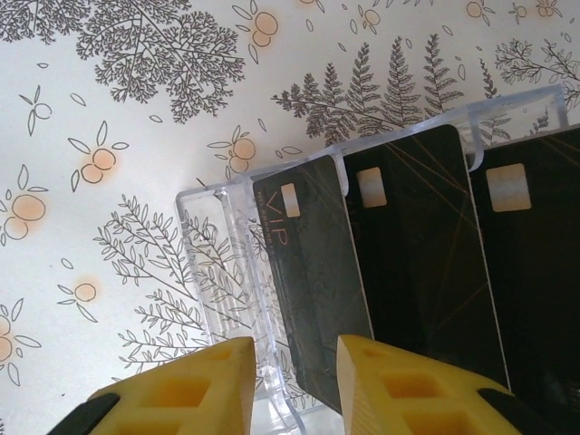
How far apart are the spot at (391, 104) and the spot at (293, 420) in real space, point to point?
A. 0.162 m
B. 0.345 m
A
From where this photo was taken, how far away is the spot at (53, 20)?
A. 0.150 m
B. 0.276 m
C. 0.081 m
A
Can you tell me whether the spot at (391, 104) or the spot at (492, 345) is closer to the camera?
A. the spot at (391, 104)
B. the spot at (492, 345)
B
How far is the spot at (35, 201) from me, looking through this camera?
A. 0.211 m
B. 0.150 m
B
From the camera, how far is the spot at (559, 194)?
A. 0.076 m
B. 0.038 m
A
What's the distance to the spot at (293, 420) from the camera position?
A. 0.289 m
B. 0.170 m
C. 0.491 m
B
Let me know the depth of the spot at (355, 33).
A. 0.172 m
B. 0.087 m
C. 0.672 m
D. 0.340 m
A
